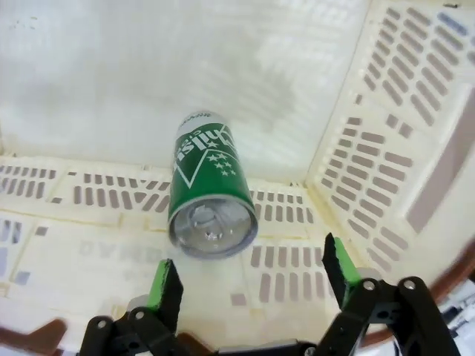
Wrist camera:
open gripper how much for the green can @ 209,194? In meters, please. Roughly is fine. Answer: About 0.05 m.
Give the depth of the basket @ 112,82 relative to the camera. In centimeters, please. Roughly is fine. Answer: I'd estimate 21 cm.
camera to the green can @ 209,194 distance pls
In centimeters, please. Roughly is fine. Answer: That's 15 cm.
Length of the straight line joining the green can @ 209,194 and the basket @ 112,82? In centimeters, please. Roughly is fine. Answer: I'd say 15 cm.
